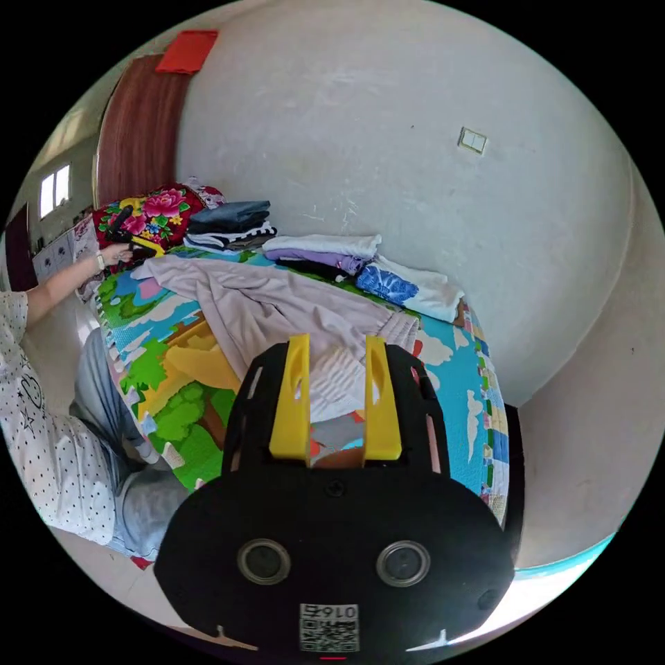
Q1. In terms of depth, which comes first from the camera: the point at (369, 172) or the point at (445, 492)?
A1. the point at (445, 492)

Q2. In terms of depth, which comes first from the camera: the point at (480, 476) or the point at (477, 193)?
A2. the point at (480, 476)

Q3. In terms of depth, which comes first from the camera: the point at (190, 340) or the point at (366, 228)?
A3. the point at (190, 340)

Q4. Is distance camera to the point at (501, 273) smaller than 390 millimetres? Write 1 for yes and 0 for no.
A4. 0

Q5. Compute the norm of the vector from the point at (445, 492) to the point at (366, 228). A rough figure will do. Write numbers in words.
A5. one thousand two hundred seventy-two millimetres

Q6. What is the distance between the point at (477, 193) and the point at (369, 172), measured point to point? A rough figure will do. Write numbers in words.
A6. six hundred seventeen millimetres

Q7. Between the point at (501, 273) and the point at (480, 476), how far is it? A rough figure will do. Write numbers in words.
A7. one thousand one hundred thirty millimetres

